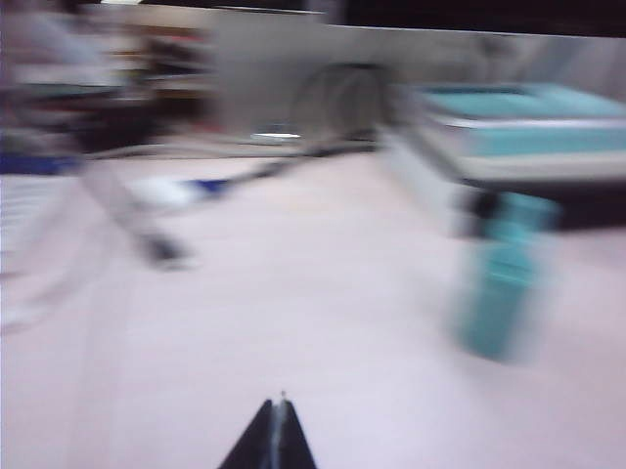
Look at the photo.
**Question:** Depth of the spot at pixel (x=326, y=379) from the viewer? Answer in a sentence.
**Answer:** The distance from the camera to the spot at pixel (x=326, y=379) comes out to 29.1 centimetres.

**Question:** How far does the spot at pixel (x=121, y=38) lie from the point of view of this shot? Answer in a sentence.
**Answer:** In this image, the depth of the spot at pixel (x=121, y=38) is roughly 61.3 centimetres.

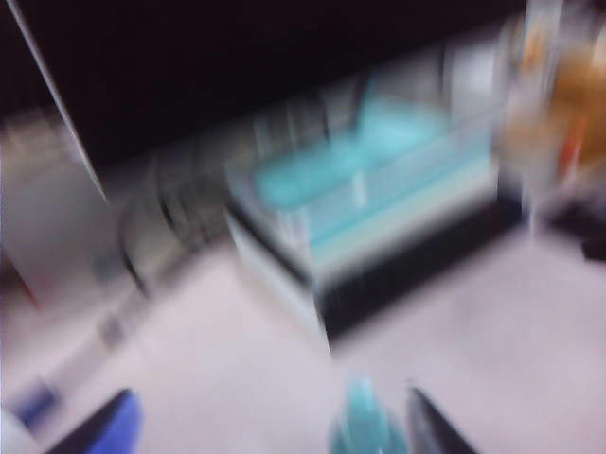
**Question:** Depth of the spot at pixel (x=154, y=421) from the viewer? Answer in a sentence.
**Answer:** The distance from the camera to the spot at pixel (x=154, y=421) comes out to 37.8 centimetres.

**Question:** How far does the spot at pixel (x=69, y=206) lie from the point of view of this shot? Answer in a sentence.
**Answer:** In this image, the depth of the spot at pixel (x=69, y=206) is roughly 47.8 centimetres.

